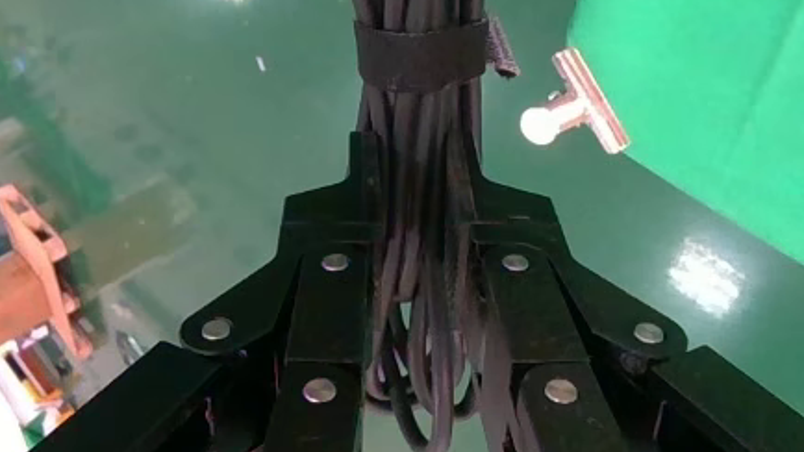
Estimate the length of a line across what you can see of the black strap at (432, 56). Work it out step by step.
True size ≈ 2.3 cm
Opposite edges: (358, 57), (488, 56)
Apparent size = √((488 − 358)² + (57 − 56)²) = 130 px
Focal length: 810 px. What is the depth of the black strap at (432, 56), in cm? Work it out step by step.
Depth = focal length × true size ÷ apparent size = 810 × 2.3 ÷ 130 = 14.3 cm
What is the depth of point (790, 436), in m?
0.089
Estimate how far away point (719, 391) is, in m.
0.096
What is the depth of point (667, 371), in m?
0.100
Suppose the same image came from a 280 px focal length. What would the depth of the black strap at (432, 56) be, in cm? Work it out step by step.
Depth = focal length × true size ÷ apparent size = 280 × 2.3 ÷ 130 = 5.0 cm
